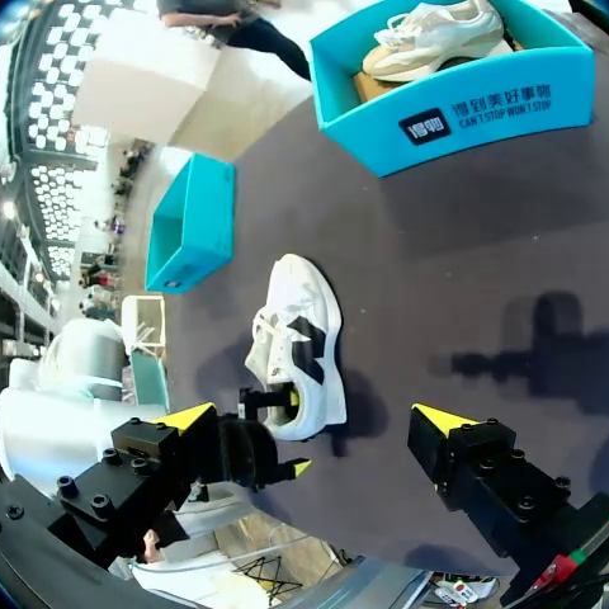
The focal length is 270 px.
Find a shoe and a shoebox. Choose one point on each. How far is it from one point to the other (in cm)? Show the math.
Shoe: pixel (294, 330), depth: about 37.4 cm
Shoebox: pixel (391, 123), depth: about 24.7 cm
Difference across the image: about 27.3 cm
Depth difference = 37.4 - 24.7 = 12.7 cm
Distance = sqrt(difference across the image^2 + depth difference^2) = sqrt(27.3^2 + 12.7^2) = 30.1 cm
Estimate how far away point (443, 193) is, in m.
0.30
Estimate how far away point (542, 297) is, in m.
0.22
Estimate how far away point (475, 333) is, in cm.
27.5
